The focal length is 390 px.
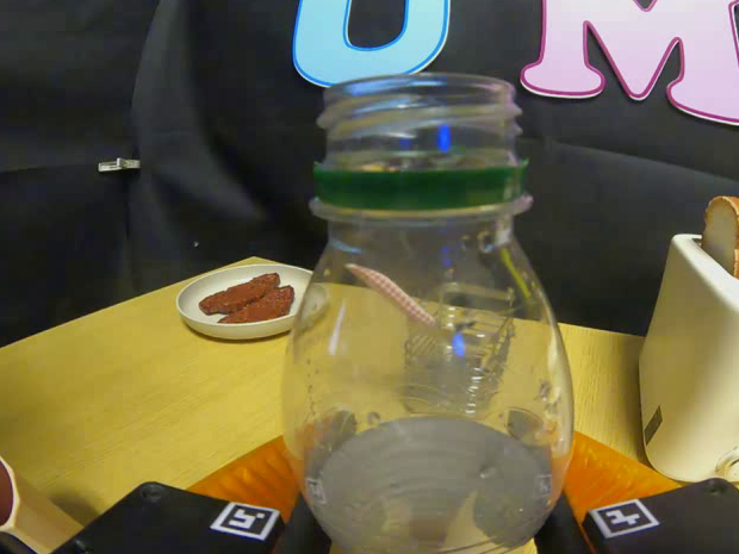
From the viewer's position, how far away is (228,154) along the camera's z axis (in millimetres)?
787

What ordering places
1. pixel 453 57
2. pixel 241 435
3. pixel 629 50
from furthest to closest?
pixel 453 57 → pixel 629 50 → pixel 241 435

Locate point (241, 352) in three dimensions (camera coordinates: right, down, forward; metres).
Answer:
(-0.149, 0.097, 0.425)

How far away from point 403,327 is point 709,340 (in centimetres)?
20.4

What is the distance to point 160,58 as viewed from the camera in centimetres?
76.6

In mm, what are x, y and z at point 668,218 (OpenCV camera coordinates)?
(381, -86, 393)

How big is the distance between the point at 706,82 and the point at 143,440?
30.24 inches

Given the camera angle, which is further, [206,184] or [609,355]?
[206,184]

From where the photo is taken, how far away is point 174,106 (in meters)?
0.815

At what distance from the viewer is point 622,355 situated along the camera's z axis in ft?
1.180

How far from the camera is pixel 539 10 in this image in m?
0.382

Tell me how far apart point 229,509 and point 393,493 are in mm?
42

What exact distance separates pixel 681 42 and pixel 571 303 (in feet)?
1.532

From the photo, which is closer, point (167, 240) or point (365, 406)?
point (365, 406)

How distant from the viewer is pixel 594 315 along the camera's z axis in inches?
19.21

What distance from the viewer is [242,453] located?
0.265 metres

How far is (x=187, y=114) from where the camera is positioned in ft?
2.684
